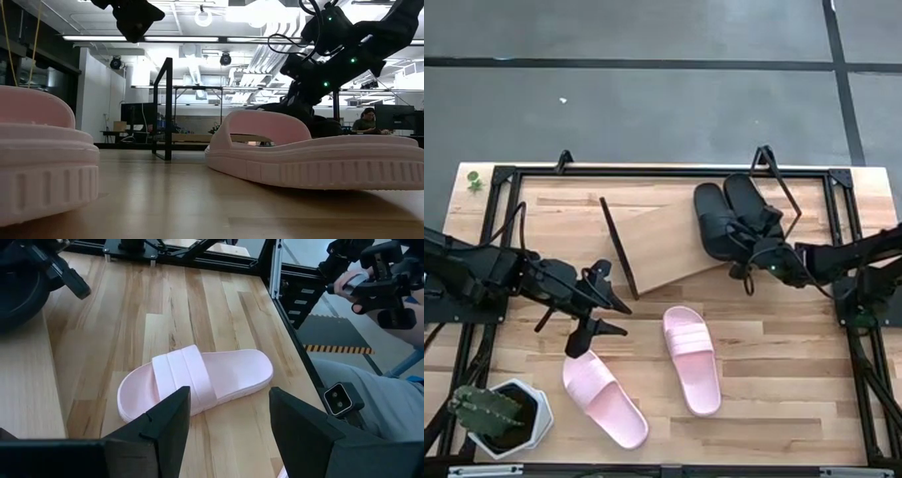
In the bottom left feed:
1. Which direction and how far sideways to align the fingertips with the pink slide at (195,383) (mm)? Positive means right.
-34
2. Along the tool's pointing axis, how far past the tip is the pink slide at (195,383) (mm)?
163
